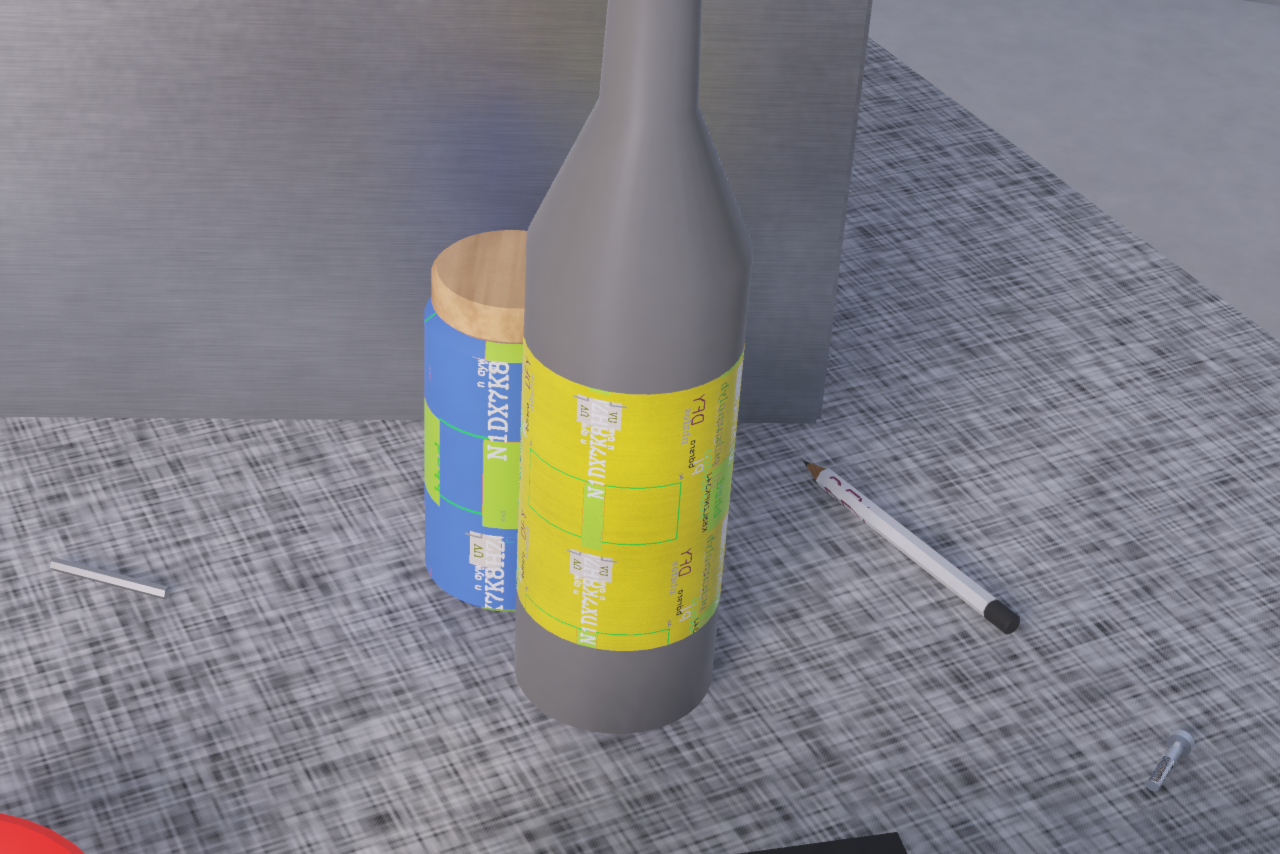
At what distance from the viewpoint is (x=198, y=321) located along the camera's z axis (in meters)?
0.91

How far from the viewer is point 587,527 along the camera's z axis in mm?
734

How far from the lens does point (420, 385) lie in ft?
3.07

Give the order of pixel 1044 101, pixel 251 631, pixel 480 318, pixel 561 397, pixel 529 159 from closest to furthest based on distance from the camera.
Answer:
pixel 561 397
pixel 480 318
pixel 251 631
pixel 529 159
pixel 1044 101

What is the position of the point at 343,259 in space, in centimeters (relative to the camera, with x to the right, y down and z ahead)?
(-12.5, -7.1, 89.7)

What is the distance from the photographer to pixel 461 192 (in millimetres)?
883

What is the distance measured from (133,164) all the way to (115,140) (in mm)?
12

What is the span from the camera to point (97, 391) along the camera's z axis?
92.6 centimetres

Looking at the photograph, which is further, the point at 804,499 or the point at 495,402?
the point at 804,499

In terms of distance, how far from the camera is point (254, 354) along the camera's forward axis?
0.92 meters

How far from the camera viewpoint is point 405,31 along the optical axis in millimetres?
841

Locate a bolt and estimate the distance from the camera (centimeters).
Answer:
(1175, 750), 78.4 centimeters

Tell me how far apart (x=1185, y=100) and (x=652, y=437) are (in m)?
2.67

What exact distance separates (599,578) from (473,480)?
0.08 meters

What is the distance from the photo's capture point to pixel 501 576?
822 millimetres

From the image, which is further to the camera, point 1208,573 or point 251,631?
point 1208,573

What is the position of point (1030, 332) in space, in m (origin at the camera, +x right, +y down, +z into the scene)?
(0.190, -0.046, 1.037)

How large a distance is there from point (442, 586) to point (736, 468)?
156mm
